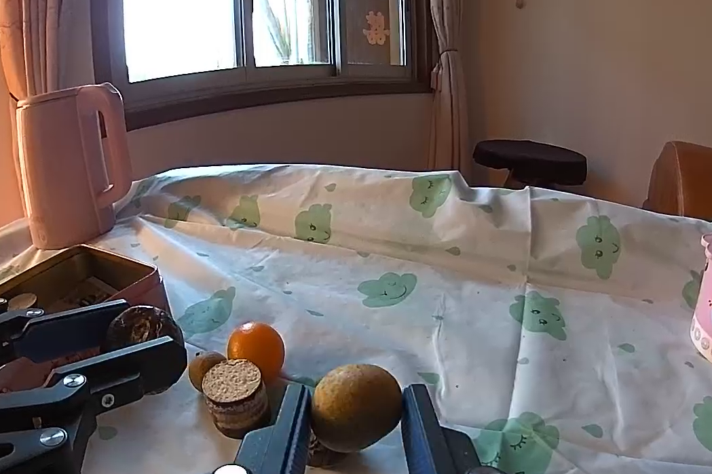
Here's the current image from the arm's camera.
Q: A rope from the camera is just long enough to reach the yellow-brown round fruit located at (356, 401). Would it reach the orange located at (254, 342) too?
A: no
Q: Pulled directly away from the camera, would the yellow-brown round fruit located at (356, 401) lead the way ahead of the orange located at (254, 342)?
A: no
